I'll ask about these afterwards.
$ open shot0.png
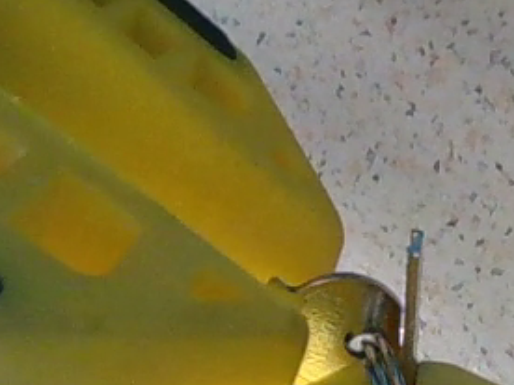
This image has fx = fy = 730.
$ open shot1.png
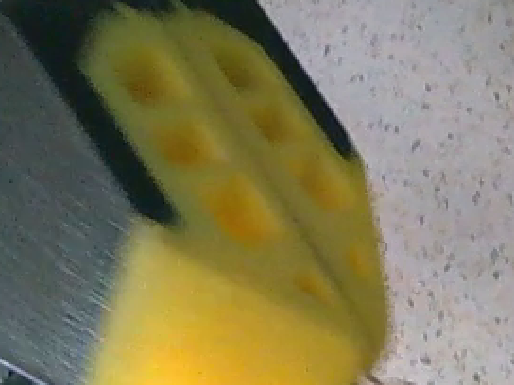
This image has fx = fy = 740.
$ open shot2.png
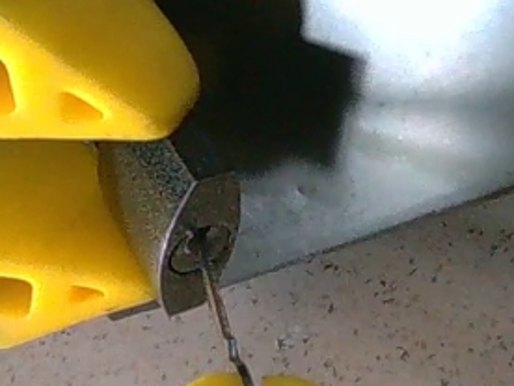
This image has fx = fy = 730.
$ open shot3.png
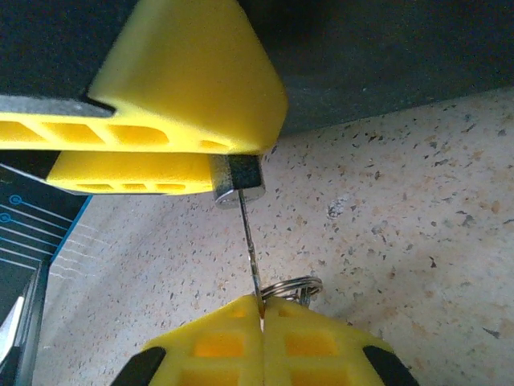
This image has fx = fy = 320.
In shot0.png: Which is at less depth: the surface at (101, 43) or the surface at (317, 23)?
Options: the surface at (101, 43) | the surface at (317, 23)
the surface at (101, 43)
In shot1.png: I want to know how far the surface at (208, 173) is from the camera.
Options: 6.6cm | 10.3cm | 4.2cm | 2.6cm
10.3cm
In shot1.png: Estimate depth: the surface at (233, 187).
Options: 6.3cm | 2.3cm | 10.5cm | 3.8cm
10.5cm
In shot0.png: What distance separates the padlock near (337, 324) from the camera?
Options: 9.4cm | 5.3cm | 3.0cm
9.4cm
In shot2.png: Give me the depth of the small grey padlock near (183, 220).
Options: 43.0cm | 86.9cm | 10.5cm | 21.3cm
10.5cm
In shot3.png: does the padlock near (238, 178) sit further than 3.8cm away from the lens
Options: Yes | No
Yes
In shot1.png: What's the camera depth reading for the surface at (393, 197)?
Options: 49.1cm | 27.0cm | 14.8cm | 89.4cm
27.0cm
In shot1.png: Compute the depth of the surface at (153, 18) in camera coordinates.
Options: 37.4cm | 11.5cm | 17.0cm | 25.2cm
11.5cm
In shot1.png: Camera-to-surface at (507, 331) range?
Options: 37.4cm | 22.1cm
22.1cm
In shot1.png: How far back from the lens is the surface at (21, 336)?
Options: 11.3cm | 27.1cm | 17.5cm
11.3cm
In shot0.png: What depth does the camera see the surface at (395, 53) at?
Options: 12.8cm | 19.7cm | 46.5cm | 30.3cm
19.7cm
